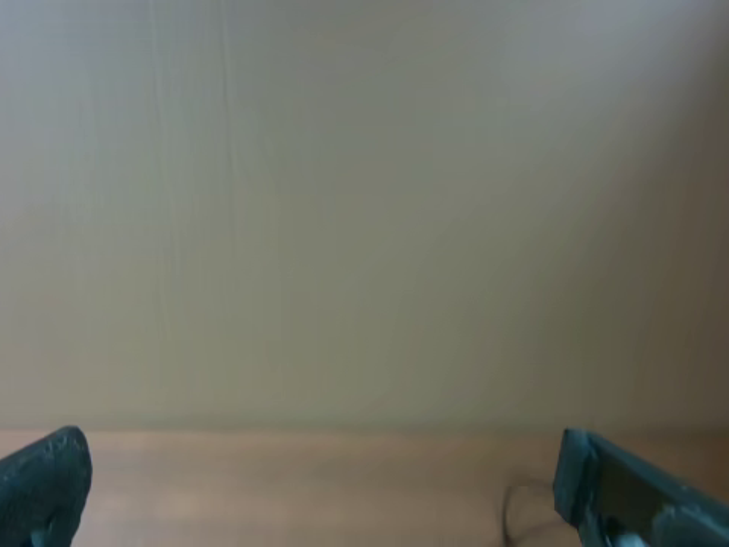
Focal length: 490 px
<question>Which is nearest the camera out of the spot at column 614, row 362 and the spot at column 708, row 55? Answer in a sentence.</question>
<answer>The spot at column 708, row 55 is nearer.</answer>
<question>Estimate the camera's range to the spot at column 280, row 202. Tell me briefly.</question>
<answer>25.1 inches.</answer>
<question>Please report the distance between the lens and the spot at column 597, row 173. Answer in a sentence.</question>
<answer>I'd say 24.3 inches.</answer>
